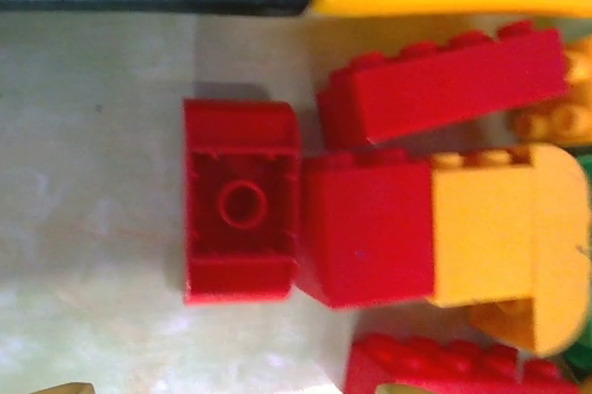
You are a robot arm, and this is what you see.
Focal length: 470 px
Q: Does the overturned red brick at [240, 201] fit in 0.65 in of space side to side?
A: No
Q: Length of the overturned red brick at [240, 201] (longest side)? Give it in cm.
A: 5.7
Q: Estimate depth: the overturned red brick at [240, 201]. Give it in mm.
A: 134
